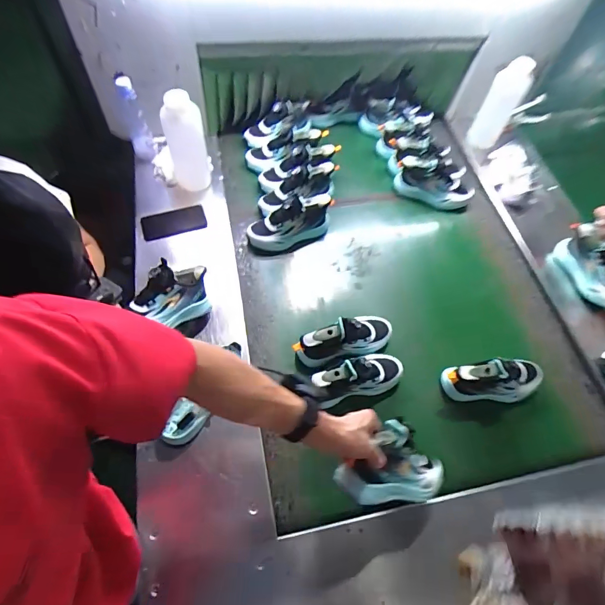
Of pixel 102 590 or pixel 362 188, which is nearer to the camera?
pixel 102 590

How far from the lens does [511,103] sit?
3.774 feet

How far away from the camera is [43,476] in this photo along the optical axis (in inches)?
8.63

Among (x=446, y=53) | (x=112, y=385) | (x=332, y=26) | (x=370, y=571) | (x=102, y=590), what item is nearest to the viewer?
(x=112, y=385)

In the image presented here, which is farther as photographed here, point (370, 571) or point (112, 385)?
point (370, 571)

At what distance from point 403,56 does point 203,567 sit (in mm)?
1319

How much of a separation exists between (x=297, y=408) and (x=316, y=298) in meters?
0.548

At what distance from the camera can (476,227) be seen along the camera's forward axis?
3.694 feet

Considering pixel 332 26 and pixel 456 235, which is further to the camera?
pixel 456 235

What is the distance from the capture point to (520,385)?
2.768ft

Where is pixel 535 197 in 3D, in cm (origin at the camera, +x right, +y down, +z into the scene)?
(70.6, -31.8, 117.3)

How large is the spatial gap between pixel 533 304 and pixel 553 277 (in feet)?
0.342

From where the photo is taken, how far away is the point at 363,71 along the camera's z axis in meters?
1.137

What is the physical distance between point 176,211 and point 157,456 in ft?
2.067

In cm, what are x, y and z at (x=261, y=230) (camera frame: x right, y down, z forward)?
(-10.7, -18.7, 100.2)

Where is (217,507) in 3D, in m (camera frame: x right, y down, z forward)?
(-0.155, 0.375, 0.707)

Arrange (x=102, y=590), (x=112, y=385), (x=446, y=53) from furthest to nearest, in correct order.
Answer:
(x=446, y=53) > (x=102, y=590) > (x=112, y=385)

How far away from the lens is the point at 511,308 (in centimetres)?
102.7

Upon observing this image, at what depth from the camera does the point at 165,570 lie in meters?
0.653

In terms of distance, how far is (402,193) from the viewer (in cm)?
115.1

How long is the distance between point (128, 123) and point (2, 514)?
1.099 metres

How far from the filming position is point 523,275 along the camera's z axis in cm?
107.1

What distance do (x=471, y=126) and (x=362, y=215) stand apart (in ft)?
1.749
